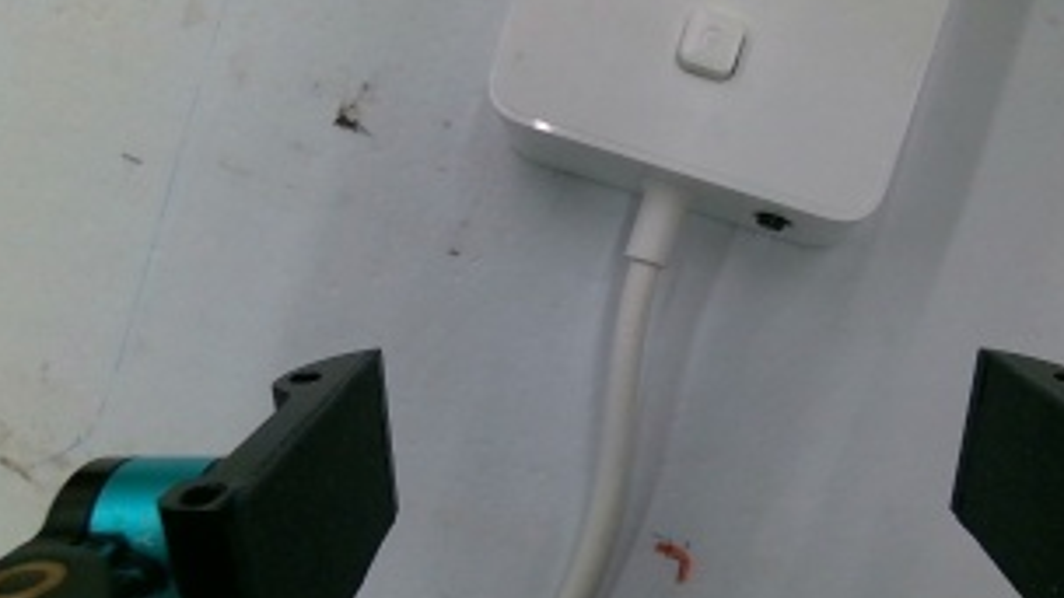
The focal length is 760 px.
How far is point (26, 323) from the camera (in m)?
0.20
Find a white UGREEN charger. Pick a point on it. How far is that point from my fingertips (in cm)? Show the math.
Where the fingertips would meet: at (674, 435), depth ≈ 11.4 cm
White UGREEN charger: at (719, 78), depth ≈ 15.4 cm
Ahead = object depth - fingertip depth = 15.4 - 11.4 = 4.0 cm
Right of the fingertips ≈ 1.3 cm
Down from the fingertips ≈ -7.0 cm
Distance = sqrt(ahead^2 + right^2 + down^2) = sqrt(4.0^2 + 1.3^2 + (-7.0)^2) = 8.2 cm
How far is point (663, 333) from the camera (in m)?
0.18
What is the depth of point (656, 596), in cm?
18.7
